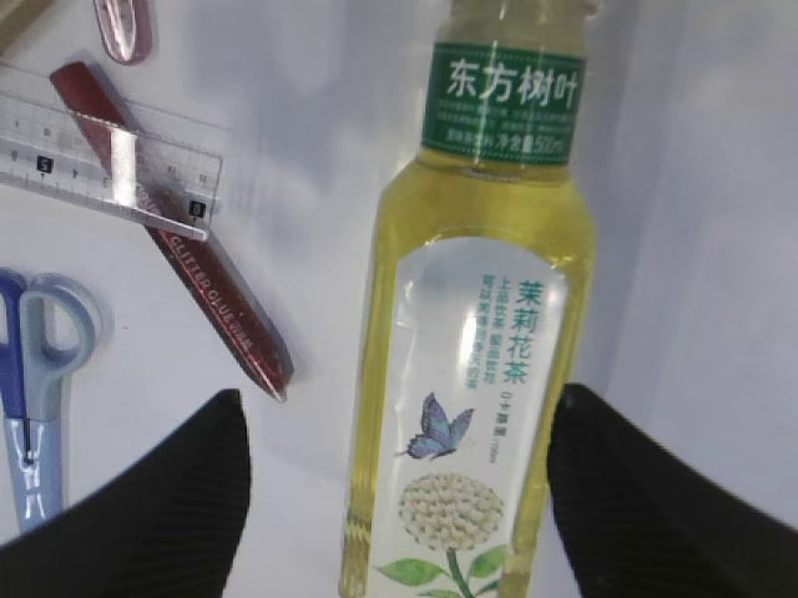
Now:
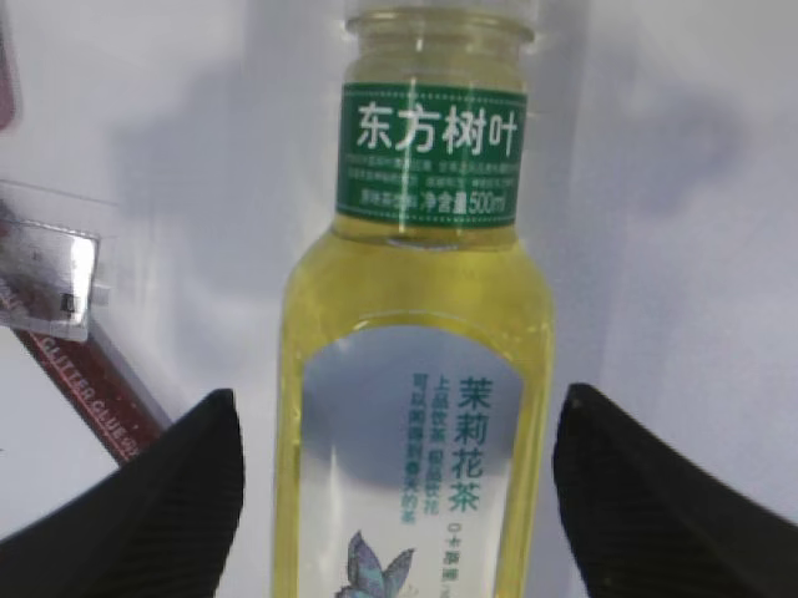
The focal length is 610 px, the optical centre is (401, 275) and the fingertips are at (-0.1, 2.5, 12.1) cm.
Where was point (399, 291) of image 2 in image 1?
[472, 211]
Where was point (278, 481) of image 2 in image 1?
[367, 347]
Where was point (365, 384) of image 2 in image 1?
[444, 280]
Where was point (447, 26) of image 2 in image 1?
[524, 1]
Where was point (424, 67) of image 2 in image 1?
[504, 33]
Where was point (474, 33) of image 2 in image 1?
[547, 6]
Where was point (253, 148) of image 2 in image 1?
[349, 89]
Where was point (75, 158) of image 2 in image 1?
[203, 89]
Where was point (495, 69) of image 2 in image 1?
[562, 36]
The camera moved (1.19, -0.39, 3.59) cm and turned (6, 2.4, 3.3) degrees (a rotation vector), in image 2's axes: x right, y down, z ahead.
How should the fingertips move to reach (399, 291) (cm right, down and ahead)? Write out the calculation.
Match in image 1: (472, 211)
Lens distortion: small
Corrected for the turn = (472, 211) rotated by (-6, -2.4, -3.3) degrees = (444, 272)
Disparity in x = 444 - 399 = 45 px
Pixels from centre = 444 - 401 = 43 px
Depth = (focal length * move right - pixels from centre * move ahead) / disparity = (610 * 1.19 - 43 * 3.59) / 45 = (725.9 - 154.37) / 45 = 571.53 / 45 = 12.7 cm
Right of the camera = (x - centre x) * depth / focal length = (399 - 401) * 12.7 / 610 = 0.0 cm
Down from the camera = (y - centre y) * depth / focal length = (291 - 275) * 12.7 / 610 = 0.3 cm
Offset = (right, down, depth) - fingertips = (0.0, 0.3, 12.7) - (-0.1, 2.5, 12.1) = (0.1, -2.2, 0.6) cm
If I closed now, would that point be between the fingertips? maybe
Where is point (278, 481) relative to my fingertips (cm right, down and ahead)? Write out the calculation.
Match in image 1: (367, 347)
Lens distortion: small
Corrected for the turn = (367, 347) rotated by (-6, -2.4, -3.3) degrees = (347, 416)
Disparity in x = 347 - 278 = 69 px
Pixels from centre = 347 - 401 = -54 px
Depth = (focal length * move right - pixels from centre * move ahead) / disparity = (610 * 1.19 - (-54) * 3.59) / 69 = (725.9 - (-193.86)) / 69 = 919.76 / 69 = 13.3 cm
Right of the camera = (x - centre x) * depth / focal length = (278 - 401) * 13.3 / 610 = -2.7 cm
Down from the camera = (y - centre y) * depth / focal length = (481 - 275) * 13.3 / 610 = 4.5 cm
Offset = (right, down, depth) - fingertips = (-2.7, 4.5, 13.3) - (-0.1, 2.5, 12.1) = (-2.6, 2.0, 1.2) cm
If I closed now, would that point be between the fingertips? no
